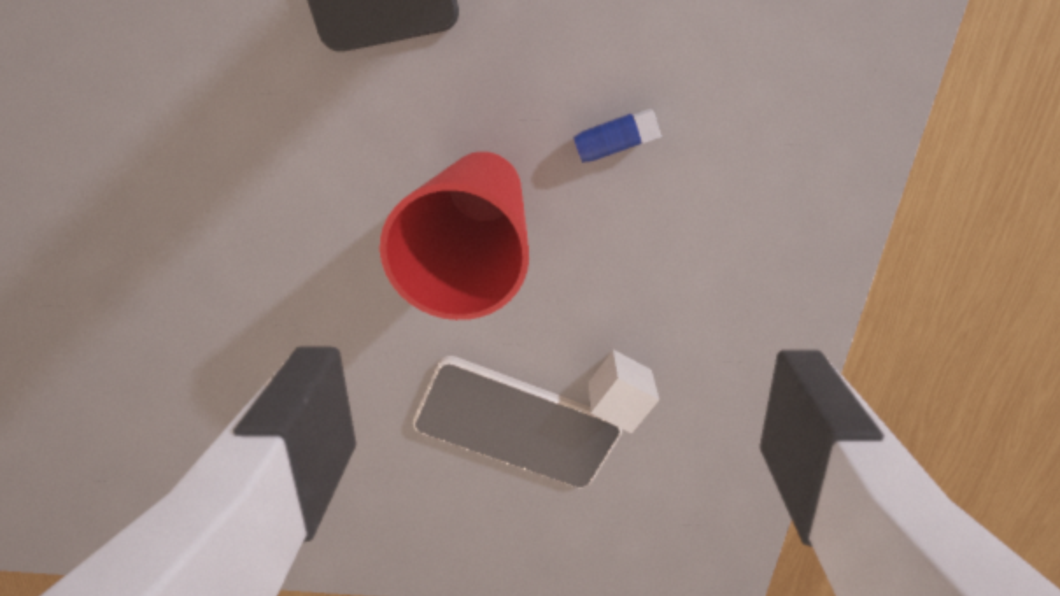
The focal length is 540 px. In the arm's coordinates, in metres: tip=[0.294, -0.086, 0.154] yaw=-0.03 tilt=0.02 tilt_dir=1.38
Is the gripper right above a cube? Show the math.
Cube: at (622, 391)
Where the gripper would land: (557, 136)
Error right in the image ~ 0.043 m
Error up in the image ~ -0.158 m
Image right, in the arm's axes = (cos(yaw), sin(yaw)) = (cos(-0.03), sin(-0.03)) = (1.000, -0.030)
Image up, in the arm's axes = (-sin(yaw), cos(yaw)) = (0.030, 1.000)
Move = error right * image right + error up * image up = 0.043 * (1.000, -0.030) + (-0.158) * (0.030, 1.000) = (0.038, -0.159) m
Target = tip + move = (0.294, -0.086) + (0.038, -0.159) = (0.332, -0.245) m
Distance to move = sqrt(0.038**2 + (-0.159)**2) = 0.163 m
Lined up (within 0.02 m)? 0.163 >= 0.02, so no
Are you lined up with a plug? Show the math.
Plug: at (617, 135)
Where the gripper would land: (557, 136)
Error right in the image ~ 0.034 m
Error up in the image ~ 0.004 m
Image right, in the arm's axes = (cos(yaw), sin(yaw)) = (cos(-0.03), sin(-0.03)) = (1.000, -0.030)
Image up, in the arm's axes = (-sin(yaw), cos(yaw)) = (0.030, 1.000)
Move = error right * image right + error up * image up = 0.034 * (1.000, -0.030) + 0.004 * (0.030, 1.000) = (0.034, 0.003) m
Target = tip + move = (0.294, -0.086) + (0.034, 0.003) = (0.328, -0.083) m
Distance to move = sqrt(0.034**2 + 0.003**2) = 0.034 m
Lined up (within 0.02 m)? 0.034 >= 0.02, so no
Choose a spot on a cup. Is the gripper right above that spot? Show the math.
Cup: at (459, 241)
Where the gripper would land: (557, 136)
Error right in the image ~ -0.054 m
Error up in the image ~ -0.053 m
Image right, in the arm's axes = (cos(yaw), sin(yaw)) = (cos(-0.03), sin(-0.03)) = (1.000, -0.030)
Image up, in the arm's axes = (-sin(yaw), cos(yaw)) = (0.030, 1.000)
Move = error right * image right + error up * image up = -0.054 * (1.000, -0.030) + (-0.053) * (0.030, 1.000) = (-0.056, -0.051) m
Target = tip + move = (0.294, -0.086) + (-0.056, -0.051) = (0.238, -0.137) m
Distance to move = sqrt((-0.056)**2 + (-0.051)**2) = 0.076 m
Lined up (within 0.02 m)? 0.076 >= 0.02, so no
